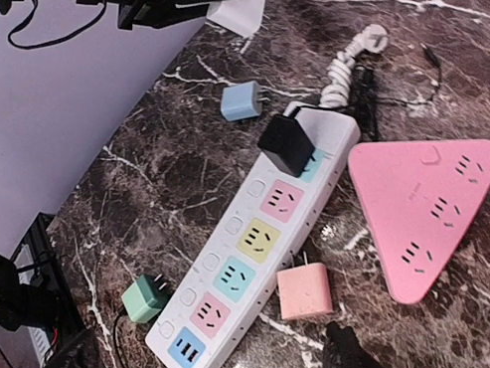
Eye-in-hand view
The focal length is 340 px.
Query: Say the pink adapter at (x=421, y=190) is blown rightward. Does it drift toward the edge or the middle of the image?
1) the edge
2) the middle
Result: 1
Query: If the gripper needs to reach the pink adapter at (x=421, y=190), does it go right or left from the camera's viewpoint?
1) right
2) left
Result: 1
